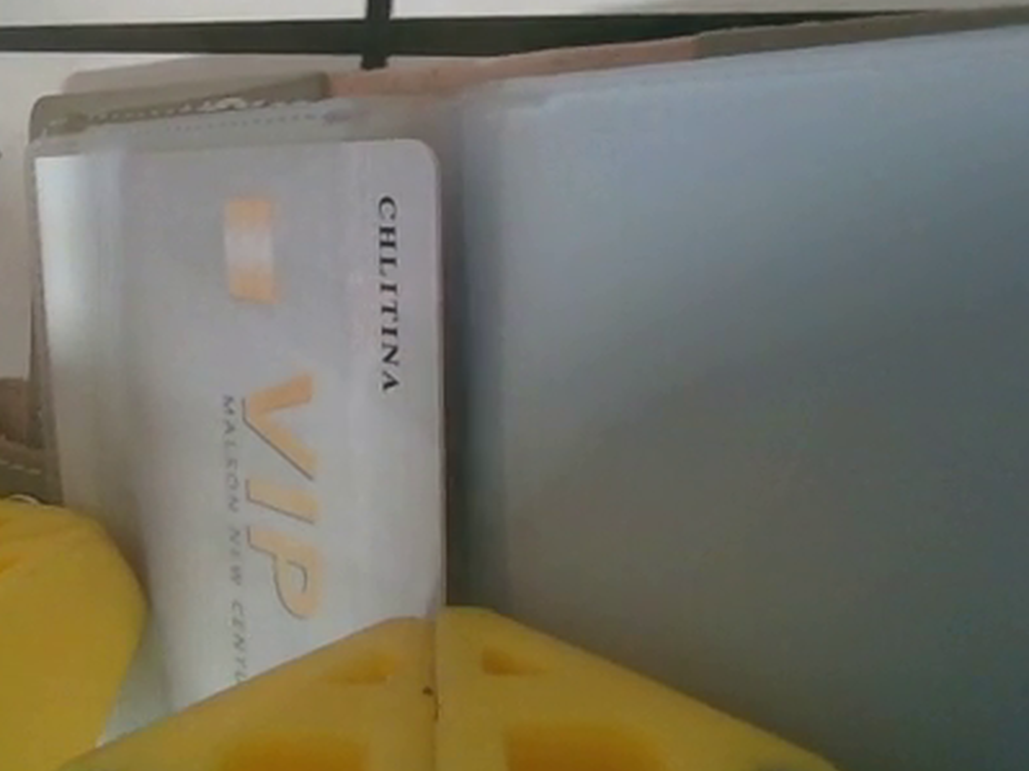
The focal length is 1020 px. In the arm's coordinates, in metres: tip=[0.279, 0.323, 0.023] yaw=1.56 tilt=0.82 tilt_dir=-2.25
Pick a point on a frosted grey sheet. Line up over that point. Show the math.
Frosted grey sheet: pixel (826, 439)
Spot straight below the gripper: (511, 637)
Error right in the picture: about 0.033 m
Error up in the picture: about 0.022 m
Picture right, in the arm's axes = (cos(yaw), sin(yaw)) = (cos(1.56), sin(1.56)) = (0.011, 1.000)
Picture up, in the arm's axes = (-sin(yaw), cos(yaw)) = (-1.000, 0.011)
Move = error right * picture right + error up * picture up = 0.033 * (0.011, 1.000) + 0.022 * (-1.000, 0.011) = (-0.022, 0.033) m
Target = tip + move = (0.279, 0.323) + (-0.022, 0.033) = (0.257, 0.356) m
Length of the move = sqrt((-0.022)^2 + 0.033^2) = 0.040 m
Already lined up (within 0.02 m)? 0.040 >= 0.02, so no
